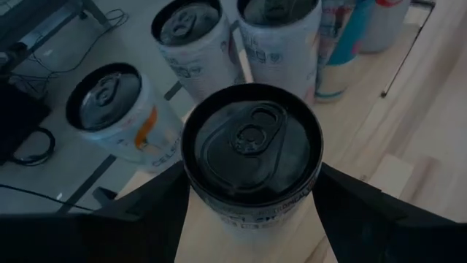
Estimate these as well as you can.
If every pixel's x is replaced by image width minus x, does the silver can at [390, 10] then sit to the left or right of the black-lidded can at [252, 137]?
left
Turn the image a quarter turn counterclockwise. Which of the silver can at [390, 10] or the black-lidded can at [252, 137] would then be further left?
the silver can
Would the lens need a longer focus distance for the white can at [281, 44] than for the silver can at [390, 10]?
no
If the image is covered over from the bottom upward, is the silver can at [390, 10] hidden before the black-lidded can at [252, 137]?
no
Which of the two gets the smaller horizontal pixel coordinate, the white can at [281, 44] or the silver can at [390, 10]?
the white can
